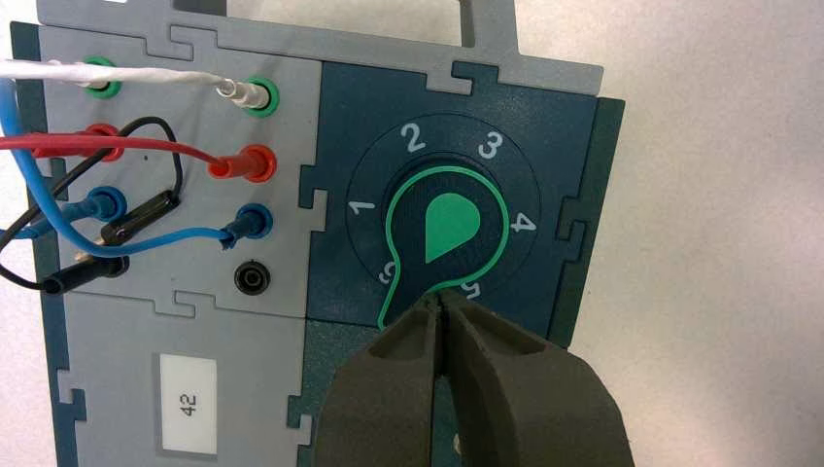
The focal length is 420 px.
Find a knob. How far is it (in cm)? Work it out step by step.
Pixel: (449, 230)
Opposite edges: (387, 244), (501, 253)
Apparent size = √((501 - 387)² + (253 - 244)²) = 114 px
True size ≈ 3.9 cm
Distance = focal length × true size / apparent size = 420 × 3.9 / 114 = 14.4 cm
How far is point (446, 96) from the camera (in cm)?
15.0
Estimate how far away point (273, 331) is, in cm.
17.4
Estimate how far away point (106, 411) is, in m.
0.18
